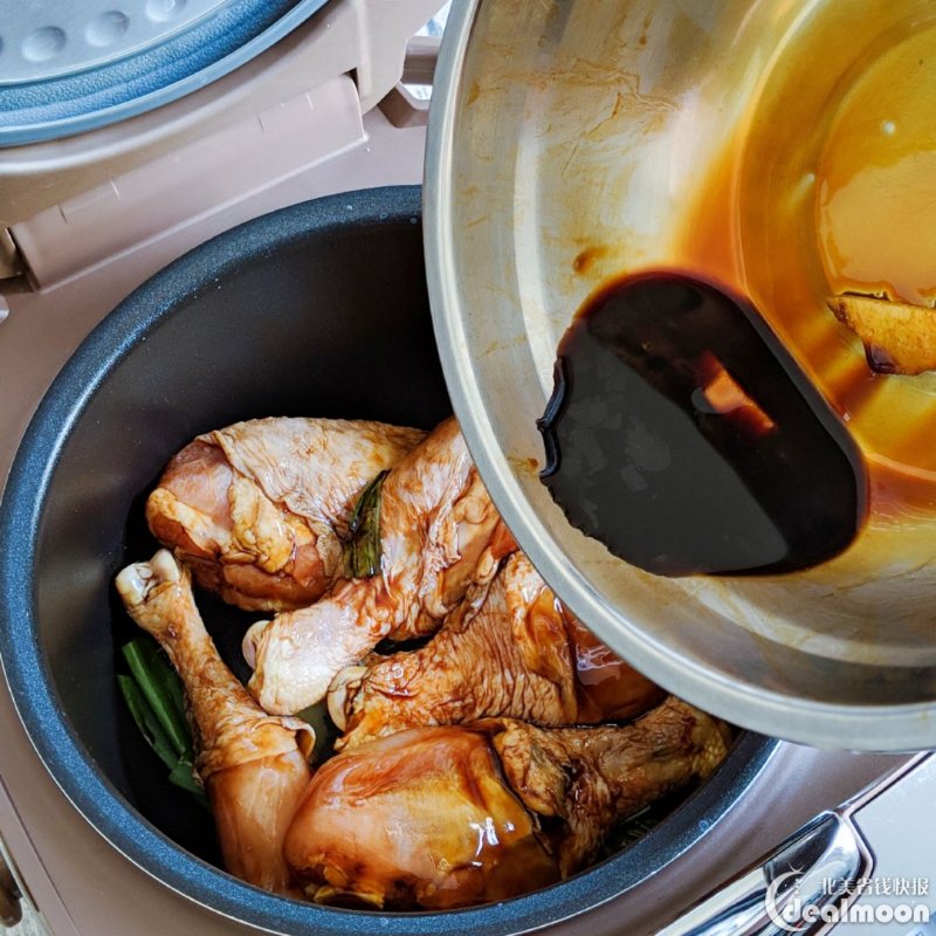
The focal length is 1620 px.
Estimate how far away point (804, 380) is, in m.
0.460
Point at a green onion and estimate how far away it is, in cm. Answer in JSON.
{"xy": [159, 711], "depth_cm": 53.2}
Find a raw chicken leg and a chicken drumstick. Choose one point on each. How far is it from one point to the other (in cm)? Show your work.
Raw chicken leg: at (483, 807), depth ≈ 48.3 cm
Chicken drumstick: at (226, 728), depth ≈ 51.1 cm
Offset across the image ≈ 8.3 cm
Depth offset = 51.1 − 48.3 = 2.8 cm
Straight-line distance = √(offset across the image² + depth offset²) = √(8.3² + 2.8²) = 8.8 cm
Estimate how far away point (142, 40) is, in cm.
44.9
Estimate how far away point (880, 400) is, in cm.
45.6
